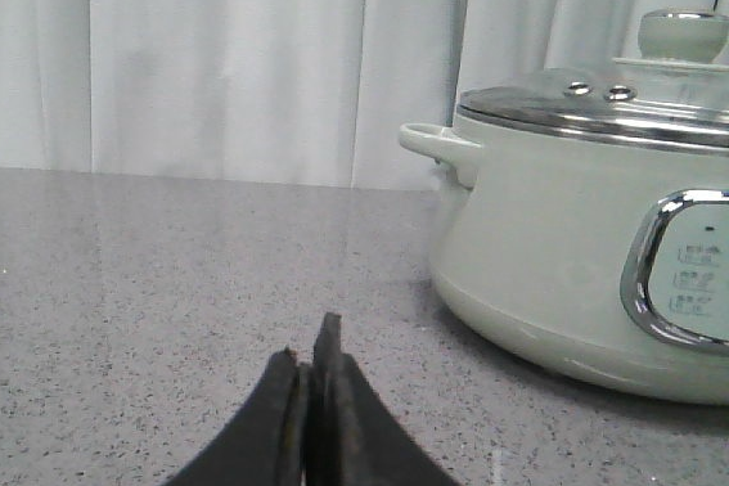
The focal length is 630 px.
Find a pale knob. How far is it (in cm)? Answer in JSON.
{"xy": [684, 32], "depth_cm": 34.8}
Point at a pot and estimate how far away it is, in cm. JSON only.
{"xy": [575, 257], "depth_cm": 30.6}
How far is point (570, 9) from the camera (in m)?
0.719
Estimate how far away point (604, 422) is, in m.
0.308
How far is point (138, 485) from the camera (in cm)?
24.6
